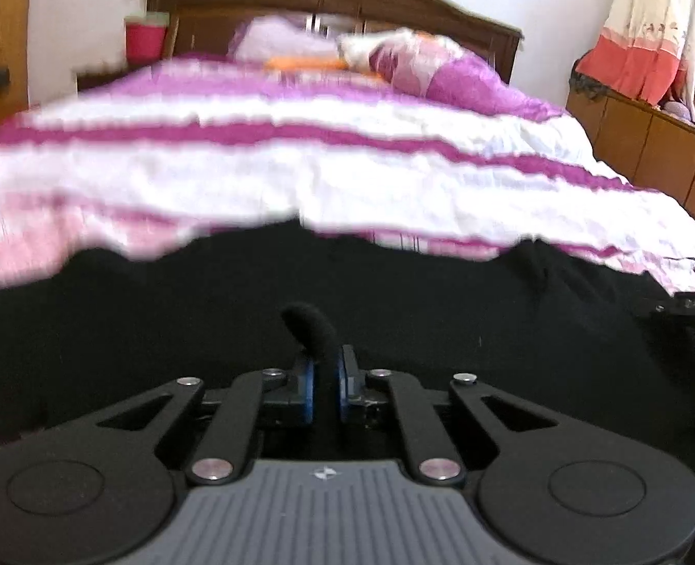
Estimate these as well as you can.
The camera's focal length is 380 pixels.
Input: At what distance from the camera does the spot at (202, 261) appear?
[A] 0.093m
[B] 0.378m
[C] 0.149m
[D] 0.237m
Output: D
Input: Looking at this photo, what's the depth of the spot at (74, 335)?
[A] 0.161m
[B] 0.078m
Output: A
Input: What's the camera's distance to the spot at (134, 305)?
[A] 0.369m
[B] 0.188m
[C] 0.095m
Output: B
